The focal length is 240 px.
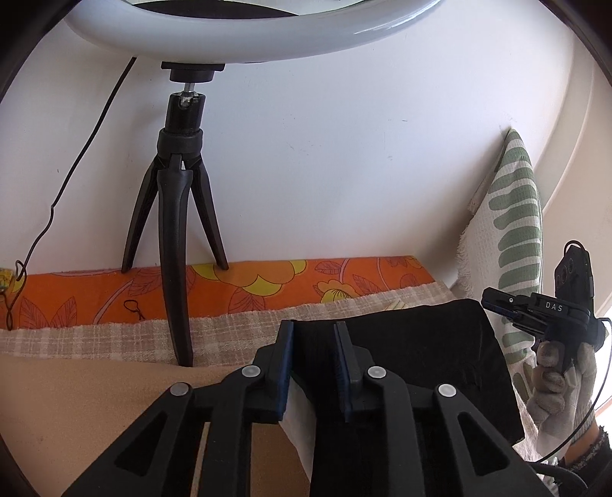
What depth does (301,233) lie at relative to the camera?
0.305m

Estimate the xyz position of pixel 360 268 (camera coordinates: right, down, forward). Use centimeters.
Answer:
(8.6, 0.6, 38.9)

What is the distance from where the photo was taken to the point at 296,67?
5.92 inches

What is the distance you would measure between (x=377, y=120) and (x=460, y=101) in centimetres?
16.9

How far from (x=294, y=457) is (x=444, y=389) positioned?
14.1cm

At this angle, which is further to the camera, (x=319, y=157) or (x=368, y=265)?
(x=368, y=265)

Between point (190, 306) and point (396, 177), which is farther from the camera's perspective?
point (396, 177)

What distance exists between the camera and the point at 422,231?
43.9cm

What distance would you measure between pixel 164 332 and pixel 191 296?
2.31 inches

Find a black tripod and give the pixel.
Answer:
(176, 229)

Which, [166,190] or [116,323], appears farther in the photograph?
[116,323]

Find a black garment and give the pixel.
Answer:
(420, 344)

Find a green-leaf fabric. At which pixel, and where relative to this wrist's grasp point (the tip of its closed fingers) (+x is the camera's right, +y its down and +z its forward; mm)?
(508,229), offset (425, -110, 230)

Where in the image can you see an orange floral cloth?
[249, 283]

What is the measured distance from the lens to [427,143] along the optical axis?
0.273 metres

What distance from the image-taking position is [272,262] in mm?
316

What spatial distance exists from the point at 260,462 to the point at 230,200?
239 millimetres

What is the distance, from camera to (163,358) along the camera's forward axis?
158 millimetres

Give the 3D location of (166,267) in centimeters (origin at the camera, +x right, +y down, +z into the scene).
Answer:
(-9.9, 0.2, 14.2)

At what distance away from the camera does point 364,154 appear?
252 millimetres

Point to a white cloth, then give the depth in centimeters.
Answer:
[301, 424], 12.2 centimeters

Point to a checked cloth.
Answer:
(95, 340)

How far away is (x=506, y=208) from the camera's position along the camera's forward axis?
0.357 meters
